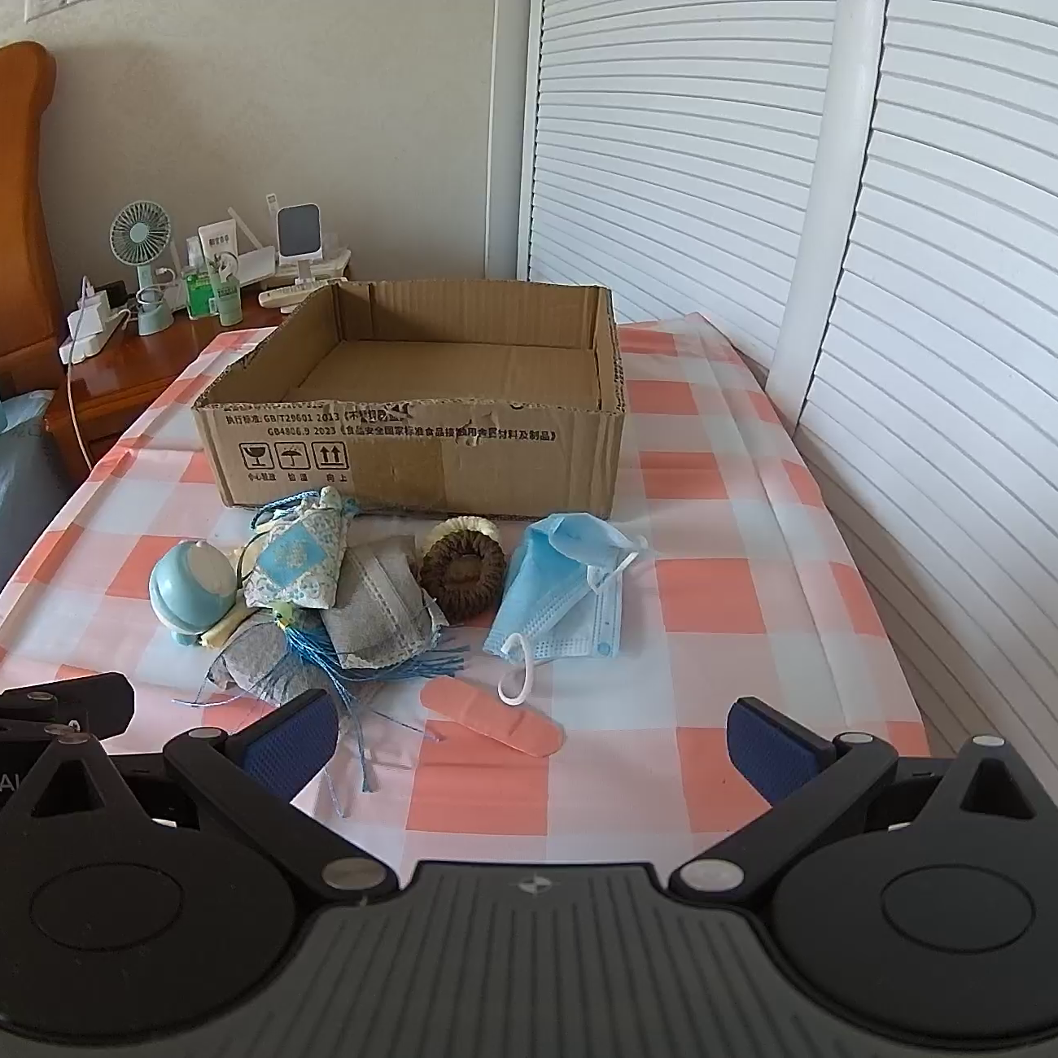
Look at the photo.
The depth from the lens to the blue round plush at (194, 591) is 25.6 cm.
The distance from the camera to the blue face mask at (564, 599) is 29.8 cm.
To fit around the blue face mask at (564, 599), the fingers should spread 6.0 cm.
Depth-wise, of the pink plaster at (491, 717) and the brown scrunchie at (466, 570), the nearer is the pink plaster.
